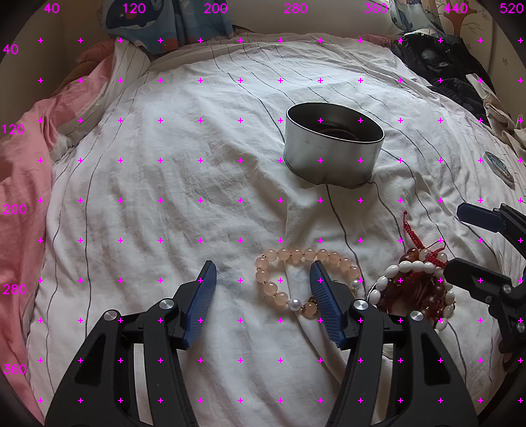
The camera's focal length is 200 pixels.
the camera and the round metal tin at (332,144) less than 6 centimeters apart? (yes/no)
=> no
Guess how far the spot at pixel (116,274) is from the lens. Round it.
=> About 12 centimeters from the camera.
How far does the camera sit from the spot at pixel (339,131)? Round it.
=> Estimated at 21 centimeters.
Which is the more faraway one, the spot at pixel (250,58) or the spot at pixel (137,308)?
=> My answer is the spot at pixel (250,58).
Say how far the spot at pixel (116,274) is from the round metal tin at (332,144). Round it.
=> Roughly 19 centimeters.
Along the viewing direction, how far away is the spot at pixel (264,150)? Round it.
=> It's about 19 centimeters away.
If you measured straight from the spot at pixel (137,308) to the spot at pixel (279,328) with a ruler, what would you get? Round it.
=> Somewhere around 9 centimeters.
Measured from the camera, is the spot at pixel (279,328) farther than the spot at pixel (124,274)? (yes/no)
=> no
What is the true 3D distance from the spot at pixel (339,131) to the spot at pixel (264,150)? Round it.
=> approx 9 centimeters
